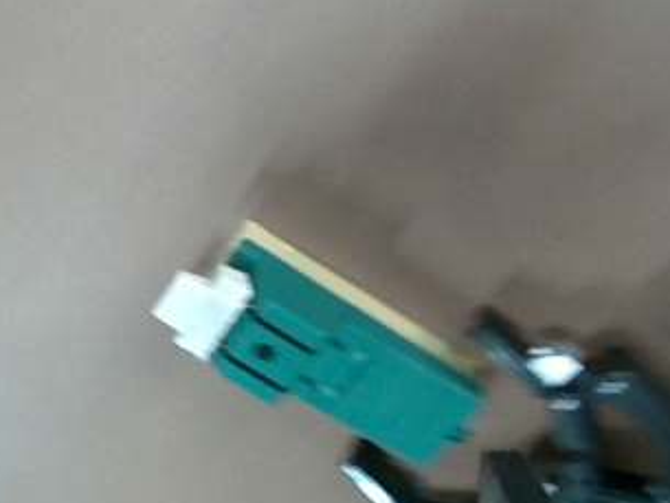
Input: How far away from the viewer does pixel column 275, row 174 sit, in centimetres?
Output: That's 34.2 centimetres.
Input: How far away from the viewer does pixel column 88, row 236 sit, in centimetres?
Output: That's 36.0 centimetres.
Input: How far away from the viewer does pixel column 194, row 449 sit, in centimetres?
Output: That's 40.6 centimetres.
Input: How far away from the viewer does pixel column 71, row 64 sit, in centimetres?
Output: That's 32.7 centimetres.
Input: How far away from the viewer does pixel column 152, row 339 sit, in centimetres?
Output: That's 38.1 centimetres.
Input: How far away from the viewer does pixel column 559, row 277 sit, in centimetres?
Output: That's 35.4 centimetres.
